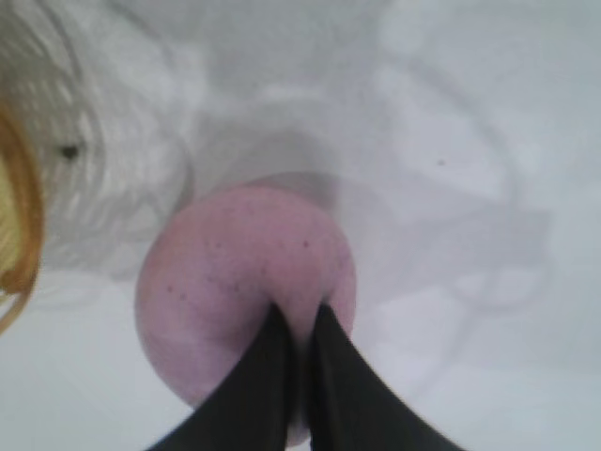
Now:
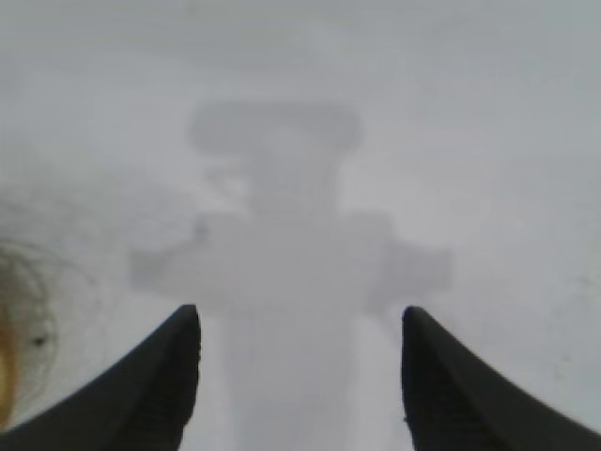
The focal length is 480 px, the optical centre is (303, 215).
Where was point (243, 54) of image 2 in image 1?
out of view
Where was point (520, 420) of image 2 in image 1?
on the gripper
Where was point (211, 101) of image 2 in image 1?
out of view
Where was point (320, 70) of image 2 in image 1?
out of view
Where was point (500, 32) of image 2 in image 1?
out of view
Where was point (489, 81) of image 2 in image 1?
out of view
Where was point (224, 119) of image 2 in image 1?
out of view
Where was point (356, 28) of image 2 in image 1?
out of view
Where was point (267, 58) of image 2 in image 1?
out of view
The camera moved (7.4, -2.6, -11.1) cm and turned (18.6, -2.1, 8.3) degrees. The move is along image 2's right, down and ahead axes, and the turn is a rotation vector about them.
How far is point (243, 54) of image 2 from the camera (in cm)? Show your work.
Match in image 1: out of view, so can't triangulate
Depth by eye: about 27.3 cm
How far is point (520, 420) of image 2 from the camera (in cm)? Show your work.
Match in image 1: it moves with the camera, so can't triangulate
Depth by eye: about 7.4 cm
